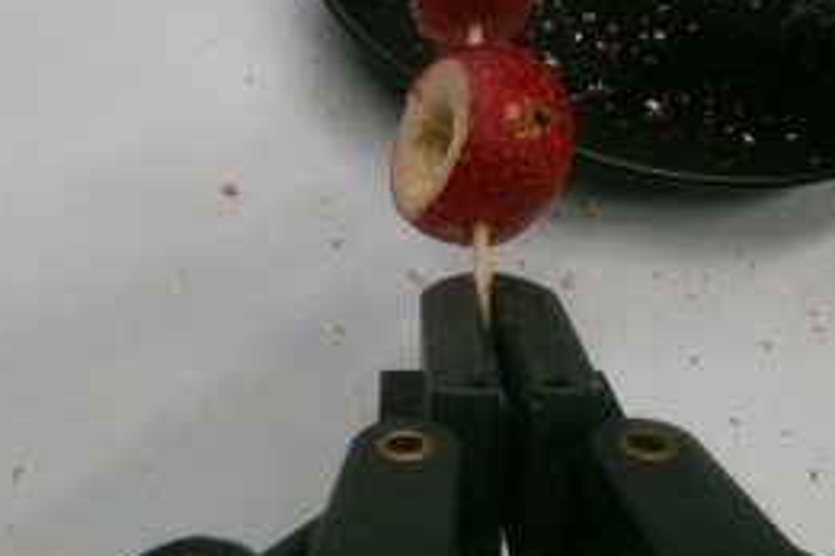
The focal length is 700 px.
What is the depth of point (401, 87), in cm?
21.8
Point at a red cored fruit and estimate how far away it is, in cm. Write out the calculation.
Position in the image: (487, 126)
Opposite edges: (481, 46), (481, 222)
Apparent size = 222 − 46 = 176 px
Actual size ≈ 2.2 cm
Distance from the camera = focal length × actual size ÷ apparent size = 700 × 2.2 ÷ 176 = 8.8 cm
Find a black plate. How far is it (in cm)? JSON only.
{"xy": [731, 59], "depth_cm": 23.9}
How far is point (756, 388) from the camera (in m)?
0.164
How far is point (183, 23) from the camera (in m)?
0.223
